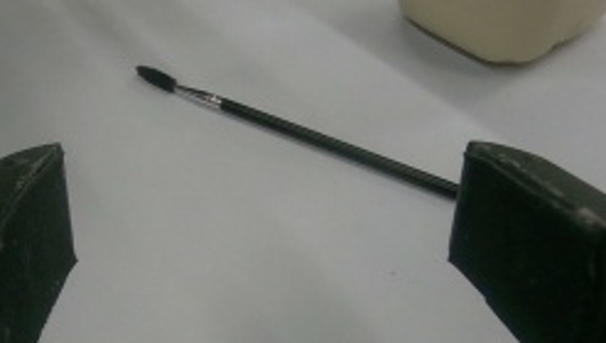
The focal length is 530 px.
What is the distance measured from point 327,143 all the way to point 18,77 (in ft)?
0.588

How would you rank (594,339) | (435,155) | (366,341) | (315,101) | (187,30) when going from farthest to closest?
(187,30)
(315,101)
(435,155)
(366,341)
(594,339)

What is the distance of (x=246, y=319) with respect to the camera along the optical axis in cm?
18.0

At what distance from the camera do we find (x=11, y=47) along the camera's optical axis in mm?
298

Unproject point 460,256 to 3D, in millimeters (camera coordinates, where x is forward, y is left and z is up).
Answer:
(111, -31, -17)

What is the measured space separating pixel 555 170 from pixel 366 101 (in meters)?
0.157

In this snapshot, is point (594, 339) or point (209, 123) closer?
point (594, 339)

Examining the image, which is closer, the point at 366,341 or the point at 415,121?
the point at 366,341

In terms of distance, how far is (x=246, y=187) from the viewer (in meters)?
0.219

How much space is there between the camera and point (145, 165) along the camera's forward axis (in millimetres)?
230

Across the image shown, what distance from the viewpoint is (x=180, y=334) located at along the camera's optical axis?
176 mm

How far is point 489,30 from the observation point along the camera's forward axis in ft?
0.830

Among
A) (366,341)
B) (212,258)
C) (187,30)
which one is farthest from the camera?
(187,30)

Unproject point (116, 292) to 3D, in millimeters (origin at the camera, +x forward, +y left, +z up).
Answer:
(187, 69, -45)

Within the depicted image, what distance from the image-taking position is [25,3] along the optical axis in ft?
1.090

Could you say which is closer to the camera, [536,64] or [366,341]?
[366,341]

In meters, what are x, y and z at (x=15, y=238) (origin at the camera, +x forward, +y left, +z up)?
(0.075, 0.043, -0.010)

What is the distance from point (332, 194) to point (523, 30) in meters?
0.113

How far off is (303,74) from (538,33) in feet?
0.339

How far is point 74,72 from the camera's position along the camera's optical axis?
0.915 feet

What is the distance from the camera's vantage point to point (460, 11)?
26.0 centimetres

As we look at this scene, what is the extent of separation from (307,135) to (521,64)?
0.107 m

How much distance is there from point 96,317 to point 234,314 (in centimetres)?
5.0
